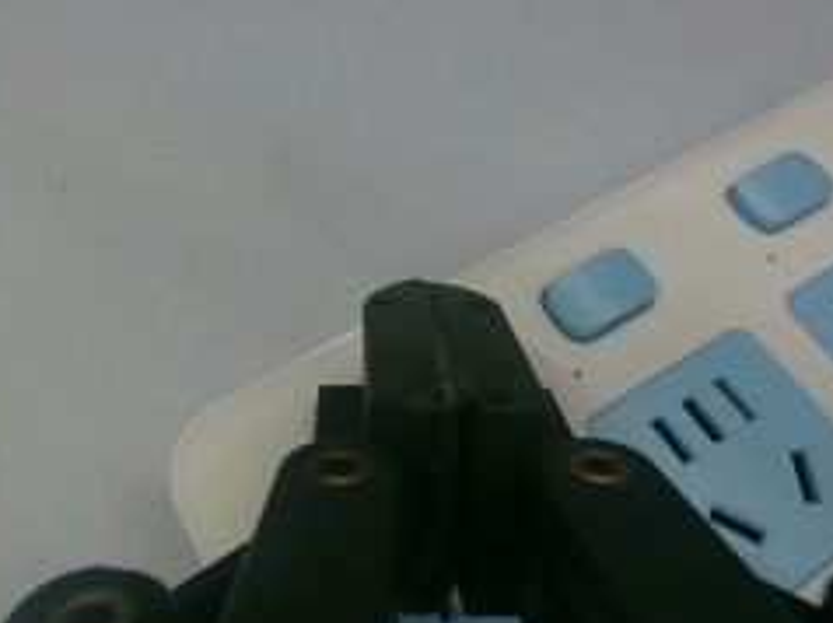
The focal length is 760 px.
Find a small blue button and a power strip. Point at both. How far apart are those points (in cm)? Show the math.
Small blue button: at (785, 190), depth ≈ 13.2 cm
Power strip: at (799, 316), depth ≈ 12.1 cm
Difference in the image plane ≈ 2.2 cm
Depth difference = 13.2 − 12.1 = 1.1 cm
Total distance = √(difference in the image plane² + depth difference²) = √(2.2² + 1.1²) = 2.5 cm
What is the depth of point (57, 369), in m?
0.148
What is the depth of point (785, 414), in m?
0.113
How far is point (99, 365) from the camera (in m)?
0.149
